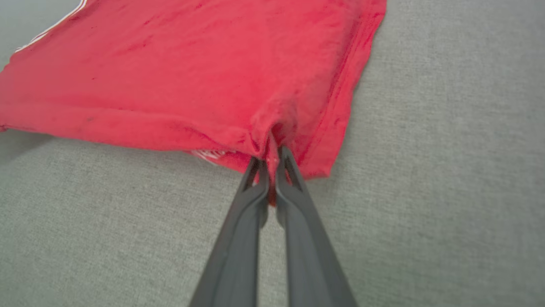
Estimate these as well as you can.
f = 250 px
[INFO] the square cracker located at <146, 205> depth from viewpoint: Not in the image.
[INFO] viewer distance to the surface at <517, 157>: 154 mm.
[INFO] the surface at <476, 48> to the surface at <258, 9> dist: 200 mm.
[INFO] pixel of the red cloth: <190, 63>
